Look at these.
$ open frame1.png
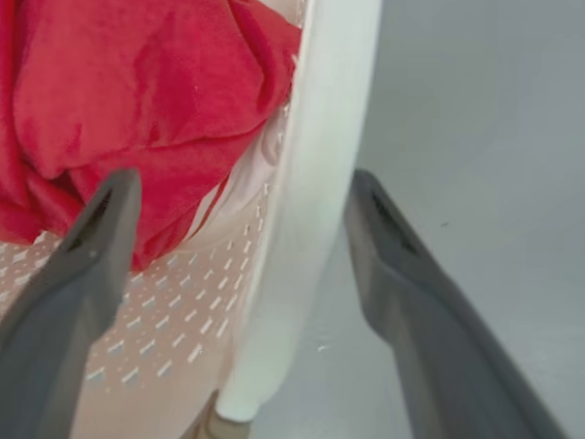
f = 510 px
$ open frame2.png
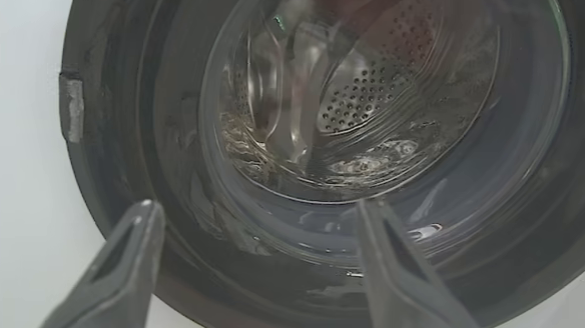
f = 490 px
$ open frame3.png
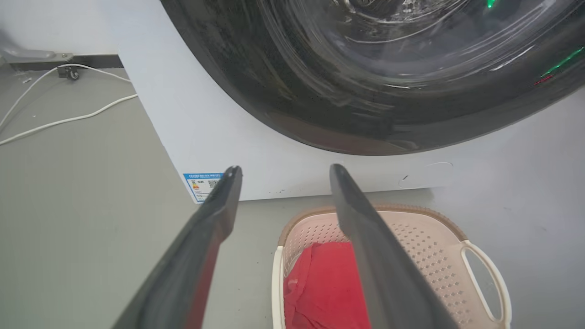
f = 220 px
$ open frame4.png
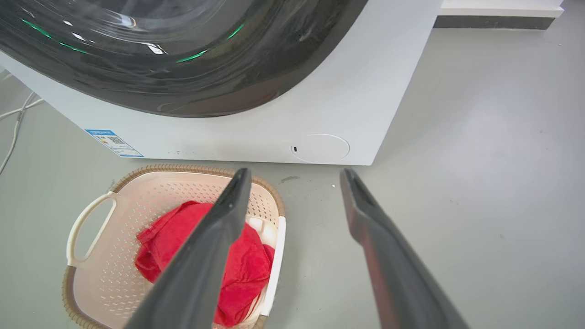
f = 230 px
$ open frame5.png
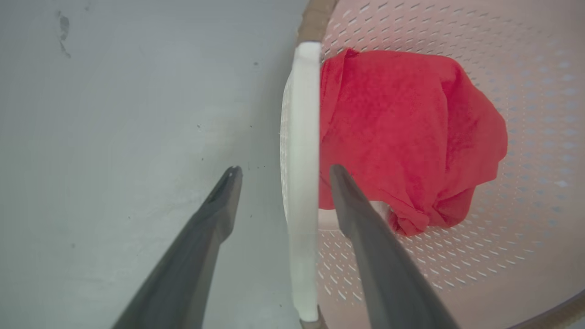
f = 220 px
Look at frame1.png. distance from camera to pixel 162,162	22 centimeters.
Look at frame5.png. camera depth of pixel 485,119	22 centimeters.
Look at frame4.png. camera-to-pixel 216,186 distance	40 centimeters.
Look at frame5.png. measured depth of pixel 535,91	22 centimeters.
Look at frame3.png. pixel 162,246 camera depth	45 centimeters.
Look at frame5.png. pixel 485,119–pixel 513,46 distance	7 centimeters.
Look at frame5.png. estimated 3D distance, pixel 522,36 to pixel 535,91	8 centimeters.
